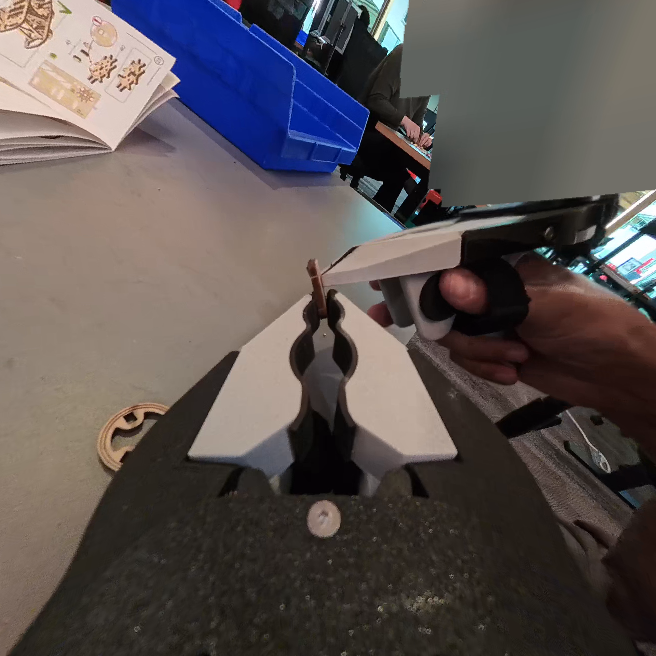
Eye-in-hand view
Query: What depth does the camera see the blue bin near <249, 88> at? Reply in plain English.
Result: It's about 294 millimetres away.
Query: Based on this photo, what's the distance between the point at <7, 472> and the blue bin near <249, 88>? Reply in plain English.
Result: 367 millimetres
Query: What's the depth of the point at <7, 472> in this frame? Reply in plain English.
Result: It's roughly 80 millimetres from the lens.
